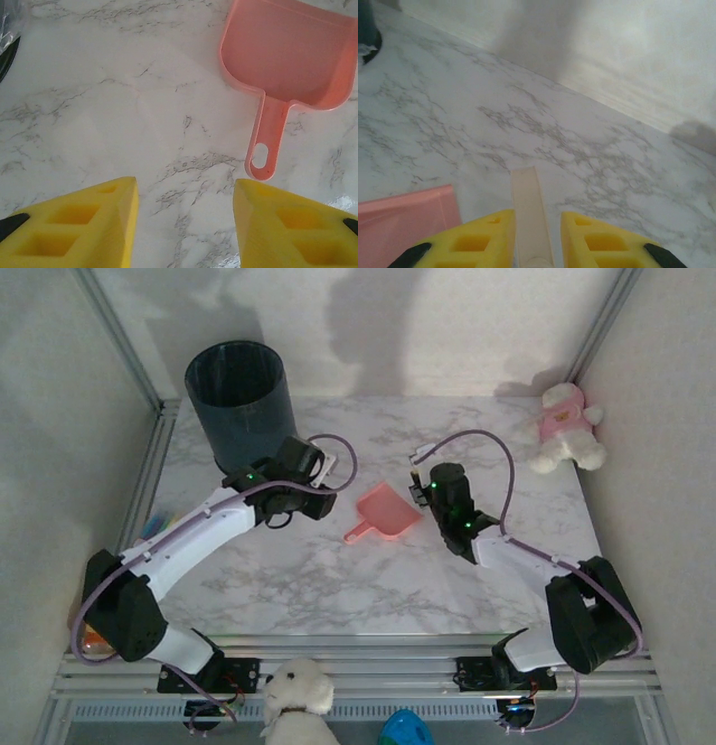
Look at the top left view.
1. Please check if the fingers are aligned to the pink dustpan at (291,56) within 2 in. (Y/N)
N.
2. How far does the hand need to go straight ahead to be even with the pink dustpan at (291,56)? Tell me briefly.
About 8.0 in.
